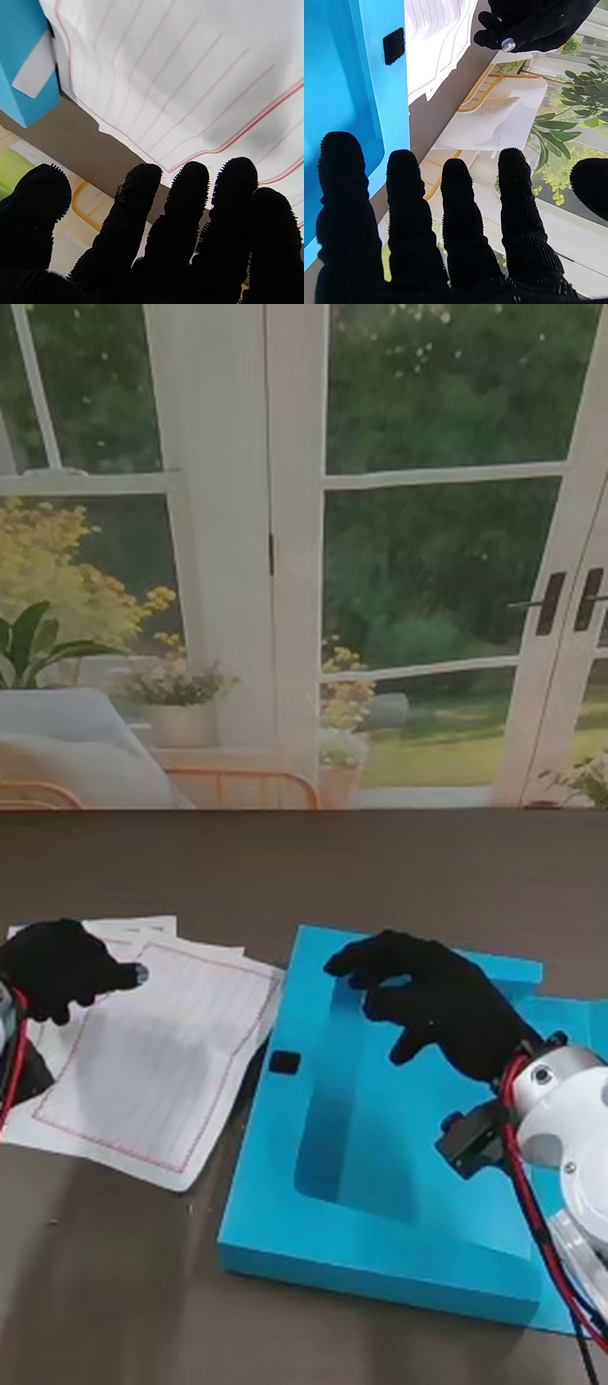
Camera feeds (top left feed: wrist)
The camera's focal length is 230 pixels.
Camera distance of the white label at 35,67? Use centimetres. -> I'd estimate 21.8 centimetres.
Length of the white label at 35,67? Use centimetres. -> It comes to about 5.1 centimetres.
